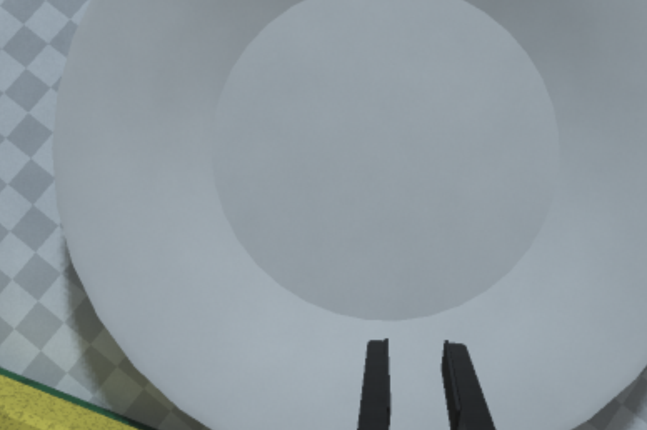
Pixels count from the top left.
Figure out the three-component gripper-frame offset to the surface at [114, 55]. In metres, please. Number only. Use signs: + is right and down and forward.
(-0.089, -0.018, +0.118)
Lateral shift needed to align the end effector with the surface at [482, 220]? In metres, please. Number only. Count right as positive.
+0.032
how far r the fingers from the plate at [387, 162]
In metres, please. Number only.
0.115
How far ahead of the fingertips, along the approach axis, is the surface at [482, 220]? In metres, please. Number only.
0.103
